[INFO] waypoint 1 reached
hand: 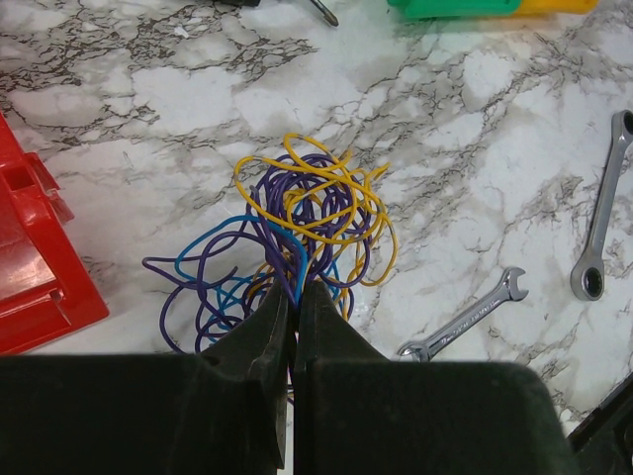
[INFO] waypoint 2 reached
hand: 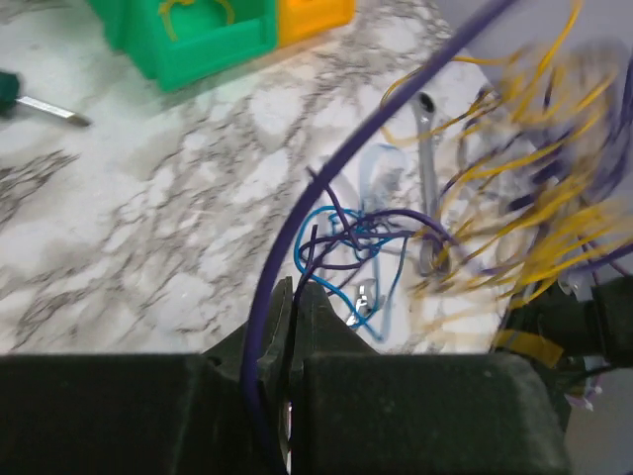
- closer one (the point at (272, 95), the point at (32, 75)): point at (32, 75)
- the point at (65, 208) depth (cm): 24.1
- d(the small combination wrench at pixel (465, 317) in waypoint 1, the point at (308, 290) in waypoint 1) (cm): 21.8
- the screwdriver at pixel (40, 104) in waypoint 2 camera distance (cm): 24.1
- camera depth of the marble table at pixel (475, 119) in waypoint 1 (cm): 33.6
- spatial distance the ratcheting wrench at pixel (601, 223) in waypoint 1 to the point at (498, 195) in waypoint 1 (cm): 14.5
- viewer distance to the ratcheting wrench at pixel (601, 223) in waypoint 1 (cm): 39.3
